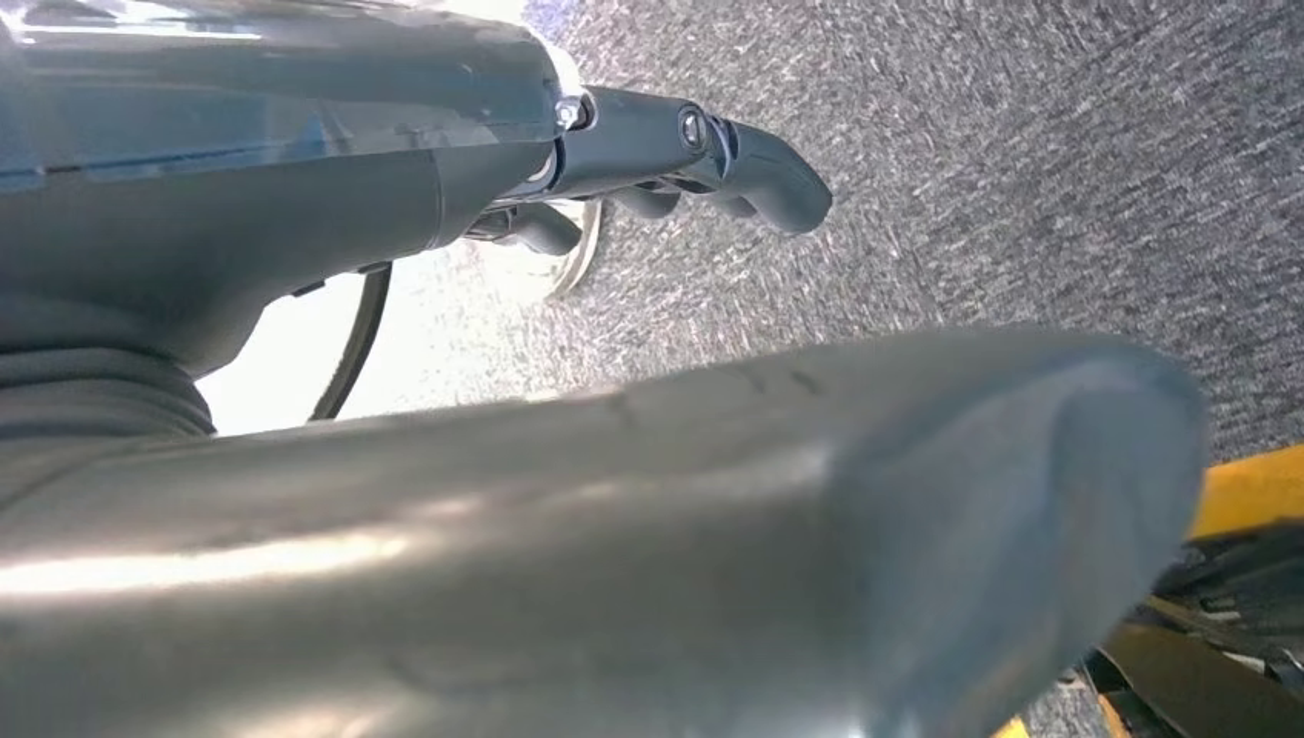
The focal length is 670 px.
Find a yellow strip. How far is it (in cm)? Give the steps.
Location: (1250, 489)
Edges: (1241, 458), (1255, 526)
Span in pixels = √((1255 − 1241)² + (526 − 458)²) = 69 px
Physical span ≈ 4.9 cm
Depth = focal length × physical span ÷ span in pixels = 670 × 4.9 ÷ 69 = 47.6 cm
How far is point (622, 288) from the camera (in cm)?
98.6
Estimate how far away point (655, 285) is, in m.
0.93
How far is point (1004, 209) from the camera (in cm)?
59.1
